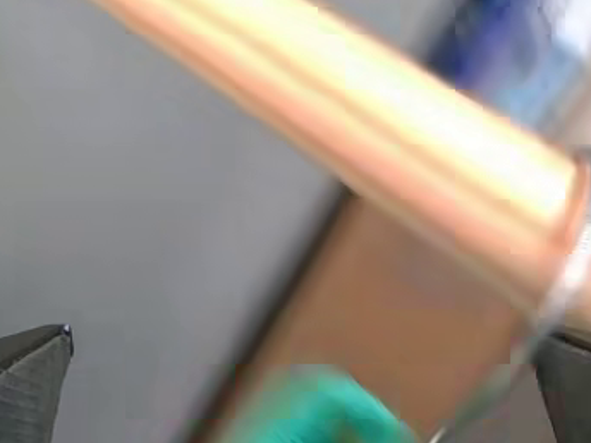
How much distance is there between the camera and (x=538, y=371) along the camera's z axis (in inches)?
4.05

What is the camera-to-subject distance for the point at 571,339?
9.6 centimetres

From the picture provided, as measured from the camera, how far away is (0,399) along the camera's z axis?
73mm

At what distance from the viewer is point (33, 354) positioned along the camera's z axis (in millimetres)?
85

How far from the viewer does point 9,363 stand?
7.8 cm

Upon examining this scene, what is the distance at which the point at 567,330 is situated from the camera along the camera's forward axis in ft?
0.32
